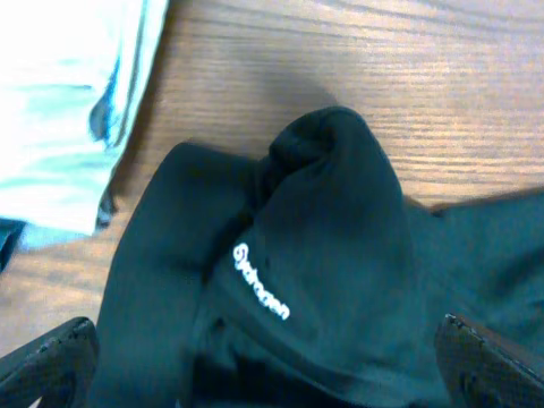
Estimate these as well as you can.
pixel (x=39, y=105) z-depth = 0.186 metres
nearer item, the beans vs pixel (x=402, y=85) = beans not found
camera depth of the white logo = 0.217 metres
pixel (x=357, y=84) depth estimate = 0.281 metres
